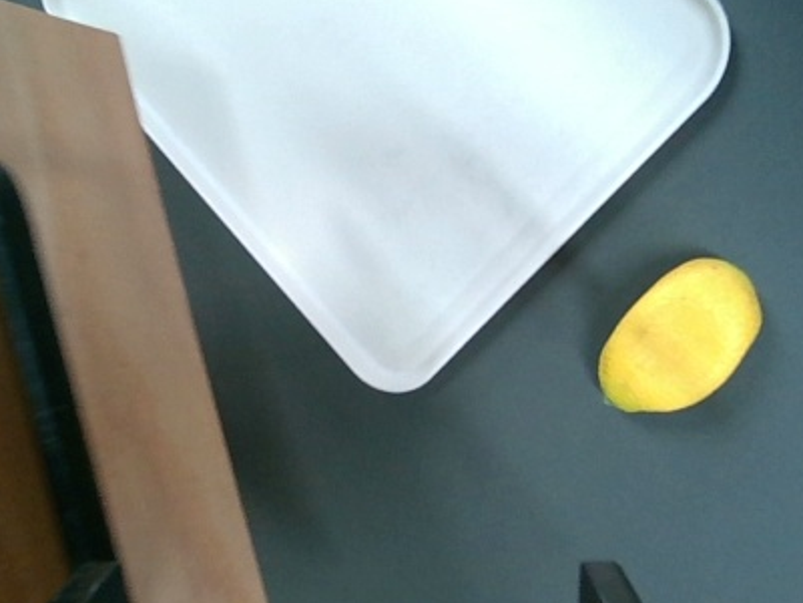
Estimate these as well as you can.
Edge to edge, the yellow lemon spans 5.5cm.
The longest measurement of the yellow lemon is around 8.6cm.
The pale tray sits 43.4cm from the camera.
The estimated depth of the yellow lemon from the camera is 36.1cm.
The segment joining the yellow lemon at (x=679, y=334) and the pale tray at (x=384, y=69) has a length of 21.4cm.
